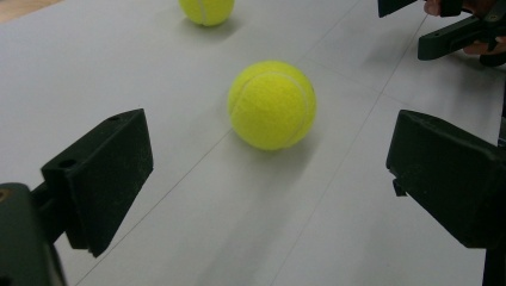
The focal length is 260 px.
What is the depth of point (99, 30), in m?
0.296
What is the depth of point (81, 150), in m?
0.067
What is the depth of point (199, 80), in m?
0.257
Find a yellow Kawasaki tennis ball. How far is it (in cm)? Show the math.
Location: (271, 93)
Endpoints: (272, 61), (272, 149)
Apparent size = 149 - 61 = 88 px
Real size ~ 6.1 cm
Depth = focal length * real size / apparent size = 260 * 6.1 / 88 = 18.0 cm
